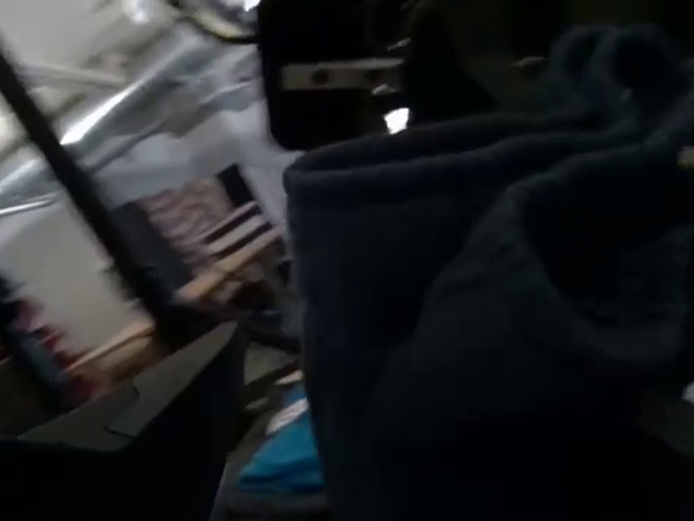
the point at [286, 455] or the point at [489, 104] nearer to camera point at [489, 104]
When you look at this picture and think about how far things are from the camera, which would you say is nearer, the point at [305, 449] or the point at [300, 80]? point at [300, 80]
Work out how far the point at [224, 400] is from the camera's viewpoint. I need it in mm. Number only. 94
